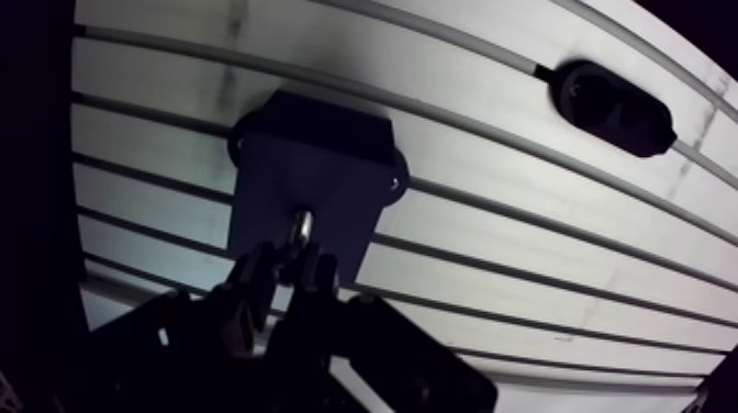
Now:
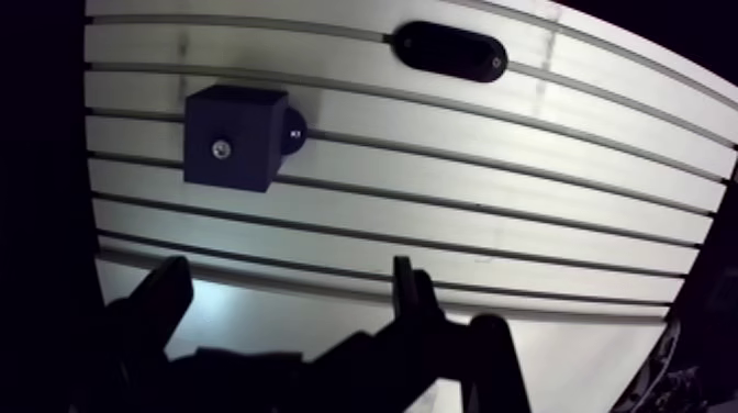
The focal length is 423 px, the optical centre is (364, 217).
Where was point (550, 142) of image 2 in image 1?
[670, 226]
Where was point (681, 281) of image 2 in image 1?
[722, 357]
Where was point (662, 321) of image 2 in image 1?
[695, 391]
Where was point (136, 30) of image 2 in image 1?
out of view
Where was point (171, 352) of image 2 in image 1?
hidden
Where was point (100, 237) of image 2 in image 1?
[87, 262]
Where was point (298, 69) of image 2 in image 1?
[411, 91]
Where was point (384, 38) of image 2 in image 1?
[537, 71]
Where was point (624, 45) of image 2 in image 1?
out of view
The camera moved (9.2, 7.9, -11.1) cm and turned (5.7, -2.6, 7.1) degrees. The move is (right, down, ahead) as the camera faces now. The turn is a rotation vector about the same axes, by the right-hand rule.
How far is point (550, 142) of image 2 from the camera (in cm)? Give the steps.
In image 1: (670, 226)
Lens distortion: too large to triangulate
Depth ≈ 39.4 cm
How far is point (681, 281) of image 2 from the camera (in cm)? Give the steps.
In image 1: (722, 357)
Lens distortion: too large to triangulate
Depth ≈ 47.7 cm
